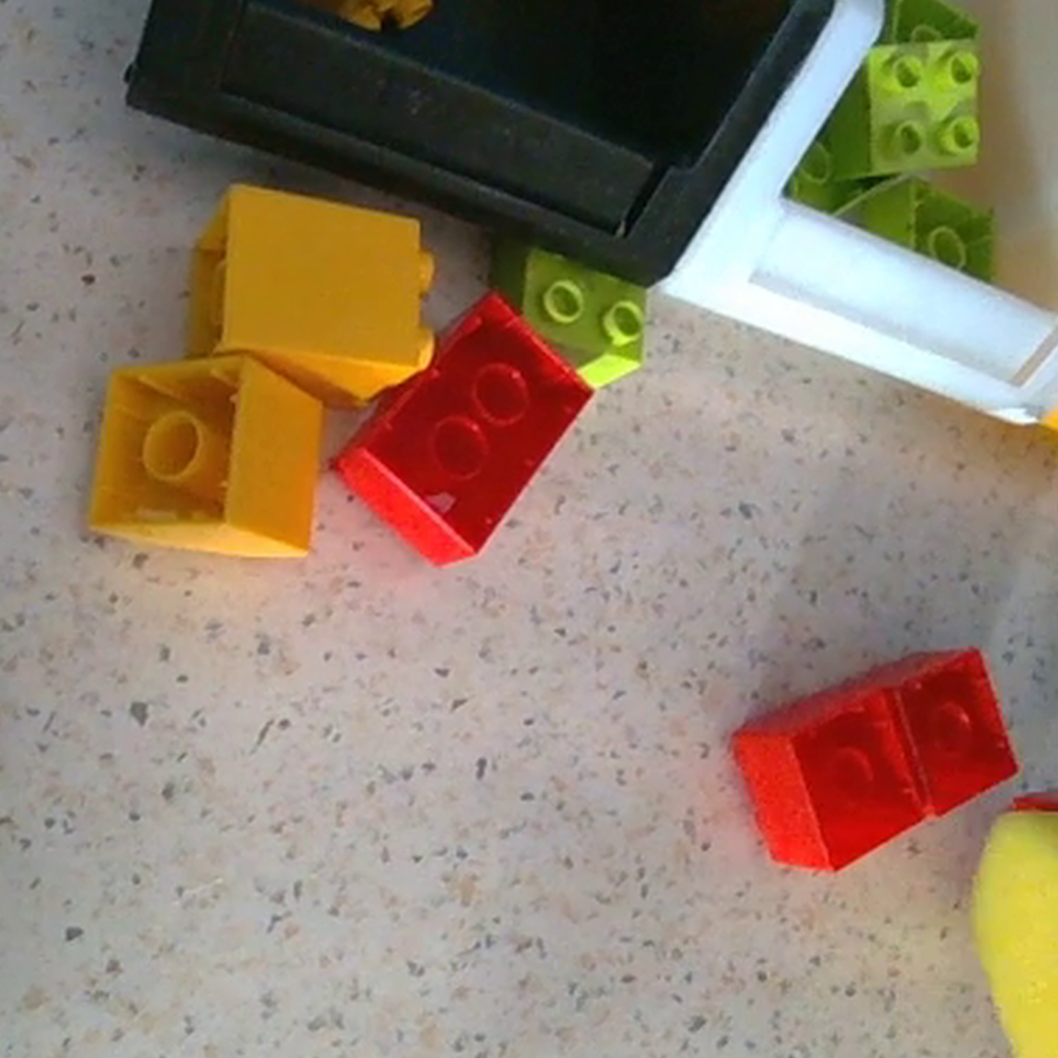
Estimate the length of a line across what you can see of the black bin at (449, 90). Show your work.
Real size ≈ 12.7 cm
Edges: (141, 40), (813, 40)
Size in the image = 813 - 141 = 672 px
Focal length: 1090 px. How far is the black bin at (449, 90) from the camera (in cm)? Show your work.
Depth = focal length * real size / size in the image = 1090 * 12.7 / 672 = 20.6 cm
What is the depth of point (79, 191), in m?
0.221
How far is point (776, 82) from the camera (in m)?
0.215
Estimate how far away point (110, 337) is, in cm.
21.8
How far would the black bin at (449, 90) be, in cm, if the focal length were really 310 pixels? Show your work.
Depth = focal length * real size / size in the image = 310 * 12.7 / 672 = 5.9 cm
